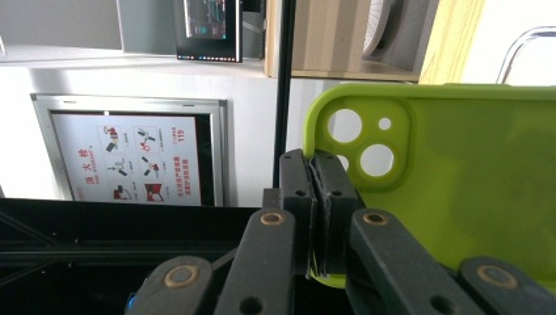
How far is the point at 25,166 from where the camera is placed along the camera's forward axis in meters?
1.30

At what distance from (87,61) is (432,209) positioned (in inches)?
67.61

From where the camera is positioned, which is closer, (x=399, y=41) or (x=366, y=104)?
(x=366, y=104)

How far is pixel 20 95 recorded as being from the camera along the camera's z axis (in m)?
1.18

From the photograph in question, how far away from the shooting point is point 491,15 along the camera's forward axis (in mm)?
216

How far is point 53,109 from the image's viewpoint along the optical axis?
1.21 metres

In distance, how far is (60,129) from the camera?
4.073 ft

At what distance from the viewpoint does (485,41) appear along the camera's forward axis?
22.1 cm

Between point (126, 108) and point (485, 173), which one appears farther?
point (126, 108)

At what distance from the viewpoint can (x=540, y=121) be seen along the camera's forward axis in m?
0.09

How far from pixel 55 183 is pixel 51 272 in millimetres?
420

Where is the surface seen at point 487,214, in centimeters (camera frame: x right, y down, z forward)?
(7.1, 2.0, 9.5)

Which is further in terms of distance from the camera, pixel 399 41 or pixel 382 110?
pixel 399 41

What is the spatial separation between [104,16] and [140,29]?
0.32 m

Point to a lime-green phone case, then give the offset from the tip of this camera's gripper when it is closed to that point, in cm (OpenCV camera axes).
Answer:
(453,190), offset (4.8, 0.5, -1.9)

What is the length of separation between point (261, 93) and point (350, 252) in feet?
4.02

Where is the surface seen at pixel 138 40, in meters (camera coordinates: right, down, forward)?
(-0.850, -0.710, 1.713)

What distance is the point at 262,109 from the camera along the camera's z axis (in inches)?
50.56
